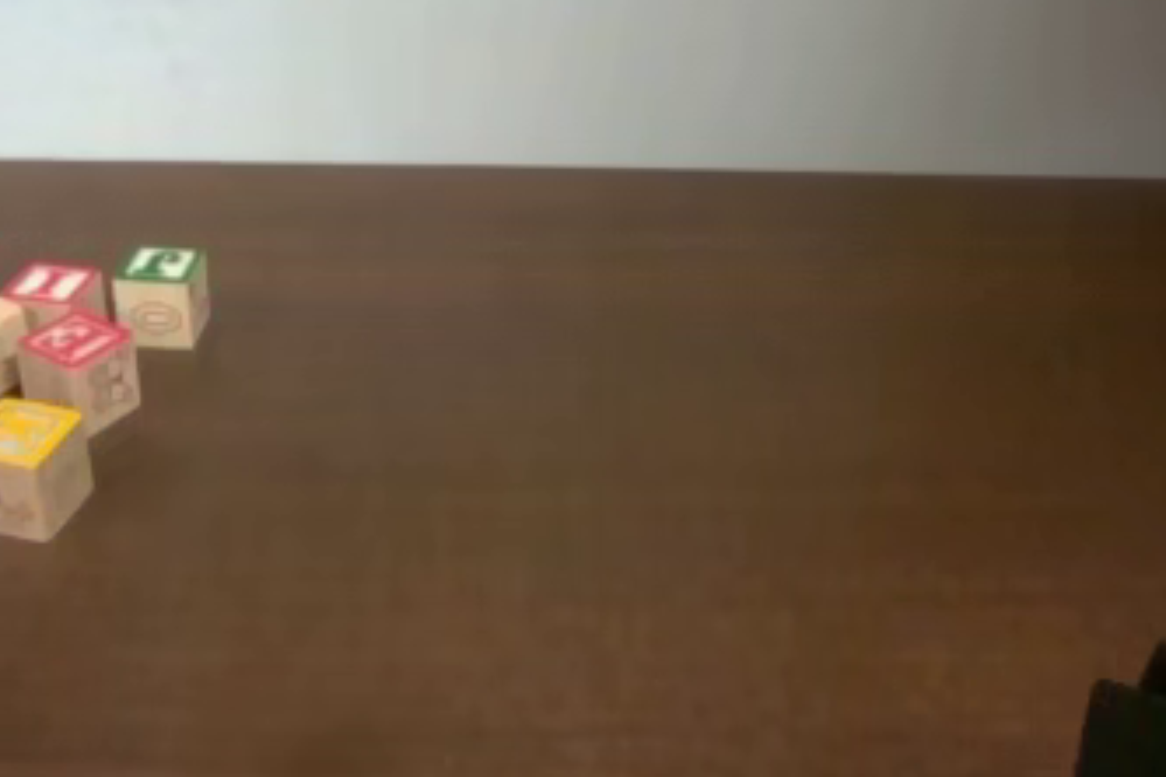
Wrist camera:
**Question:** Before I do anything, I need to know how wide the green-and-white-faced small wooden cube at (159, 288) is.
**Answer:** Maybe 1.4 inches.

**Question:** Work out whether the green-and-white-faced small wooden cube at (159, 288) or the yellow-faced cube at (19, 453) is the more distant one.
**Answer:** The green-and-white-faced small wooden cube is the more distant one.

